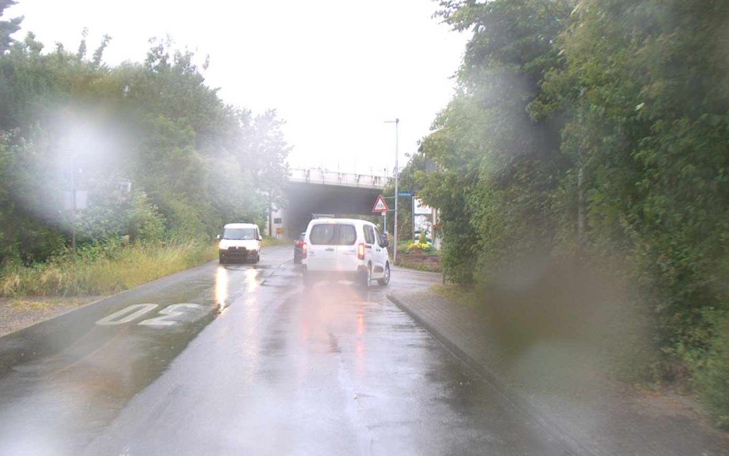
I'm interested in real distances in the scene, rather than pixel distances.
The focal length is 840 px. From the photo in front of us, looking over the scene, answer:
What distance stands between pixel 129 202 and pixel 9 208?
7974mm

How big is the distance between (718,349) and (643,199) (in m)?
2.49

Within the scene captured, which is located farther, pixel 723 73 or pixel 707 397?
pixel 723 73

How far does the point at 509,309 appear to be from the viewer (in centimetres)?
1391

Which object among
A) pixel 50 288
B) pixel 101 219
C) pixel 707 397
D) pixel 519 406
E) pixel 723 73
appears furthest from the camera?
pixel 101 219

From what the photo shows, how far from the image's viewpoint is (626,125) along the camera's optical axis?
8.25 metres

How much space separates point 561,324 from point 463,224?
25.8 feet

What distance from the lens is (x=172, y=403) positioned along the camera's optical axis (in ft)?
24.3

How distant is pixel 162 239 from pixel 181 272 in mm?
3887

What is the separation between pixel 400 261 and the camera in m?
38.7

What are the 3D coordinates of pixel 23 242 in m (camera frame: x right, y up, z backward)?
(-7.90, -0.33, -19.25)

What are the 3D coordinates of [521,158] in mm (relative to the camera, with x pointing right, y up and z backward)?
(2347, 991, -12728)

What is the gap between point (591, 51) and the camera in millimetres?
8884

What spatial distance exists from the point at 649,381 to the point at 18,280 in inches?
567

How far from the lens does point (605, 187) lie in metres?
9.84

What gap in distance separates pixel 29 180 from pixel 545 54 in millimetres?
13264

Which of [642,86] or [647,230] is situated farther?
[647,230]

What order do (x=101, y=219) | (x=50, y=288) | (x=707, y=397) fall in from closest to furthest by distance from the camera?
(x=707, y=397), (x=50, y=288), (x=101, y=219)

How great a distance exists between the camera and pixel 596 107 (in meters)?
8.23

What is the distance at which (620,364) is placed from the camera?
7.91 metres

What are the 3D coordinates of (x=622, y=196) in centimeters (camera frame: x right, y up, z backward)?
(267, 31, -882)

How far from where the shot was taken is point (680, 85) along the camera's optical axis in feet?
22.8

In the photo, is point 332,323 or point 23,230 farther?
point 332,323
